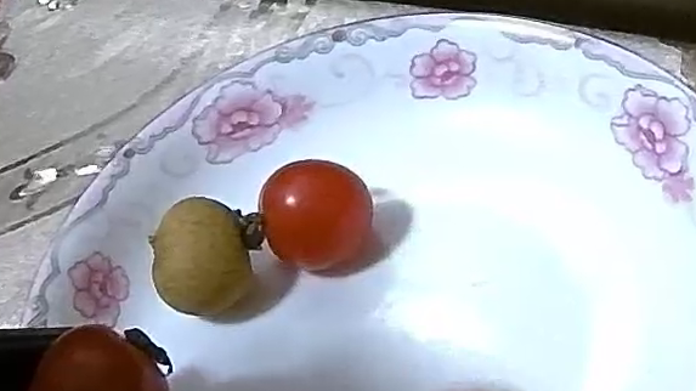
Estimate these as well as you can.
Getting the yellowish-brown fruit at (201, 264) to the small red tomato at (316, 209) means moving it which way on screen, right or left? Right.
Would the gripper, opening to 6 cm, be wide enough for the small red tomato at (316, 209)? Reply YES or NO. YES.
